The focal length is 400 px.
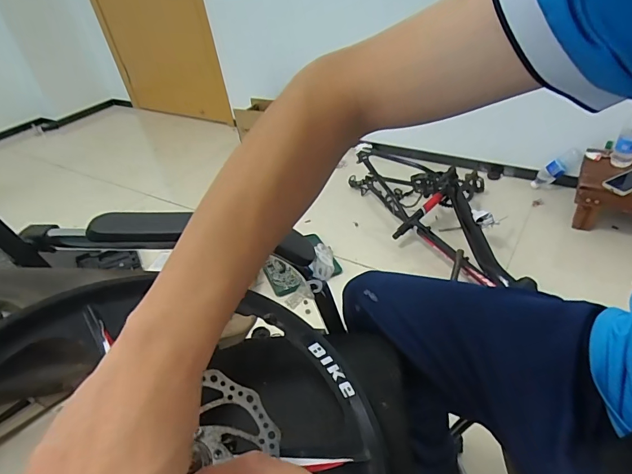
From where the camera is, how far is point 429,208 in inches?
56.62

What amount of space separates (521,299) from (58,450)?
0.51 m

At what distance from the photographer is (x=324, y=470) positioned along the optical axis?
39.1 cm

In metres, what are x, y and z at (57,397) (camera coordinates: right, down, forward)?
(-0.249, 0.155, 0.396)

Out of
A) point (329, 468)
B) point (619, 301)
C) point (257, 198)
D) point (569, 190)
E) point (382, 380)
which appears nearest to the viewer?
point (257, 198)

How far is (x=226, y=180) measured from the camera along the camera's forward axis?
268 millimetres

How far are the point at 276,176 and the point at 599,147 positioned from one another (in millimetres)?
1688

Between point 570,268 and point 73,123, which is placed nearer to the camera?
point 570,268

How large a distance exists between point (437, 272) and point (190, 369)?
4.971 ft

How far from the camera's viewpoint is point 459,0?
0.26m

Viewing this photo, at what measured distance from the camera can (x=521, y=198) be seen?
5.204 ft

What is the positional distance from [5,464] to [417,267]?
4.790 ft

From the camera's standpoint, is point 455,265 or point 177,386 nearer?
point 177,386

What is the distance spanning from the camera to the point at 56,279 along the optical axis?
45.2cm

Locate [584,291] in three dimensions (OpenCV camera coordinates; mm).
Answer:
(858, 173, 1211)

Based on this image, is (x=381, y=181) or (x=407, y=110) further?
(x=381, y=181)

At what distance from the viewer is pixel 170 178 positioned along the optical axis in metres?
1.81

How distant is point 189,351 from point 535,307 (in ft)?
1.50

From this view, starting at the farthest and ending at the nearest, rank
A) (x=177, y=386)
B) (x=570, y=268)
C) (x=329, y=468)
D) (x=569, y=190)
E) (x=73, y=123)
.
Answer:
(x=73, y=123) > (x=569, y=190) > (x=570, y=268) > (x=329, y=468) > (x=177, y=386)

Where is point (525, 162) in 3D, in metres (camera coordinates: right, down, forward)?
(0.863, -0.306, 1.596)

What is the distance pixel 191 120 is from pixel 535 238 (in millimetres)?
2158

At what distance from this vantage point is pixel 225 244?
25.4cm

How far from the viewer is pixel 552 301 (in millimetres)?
502
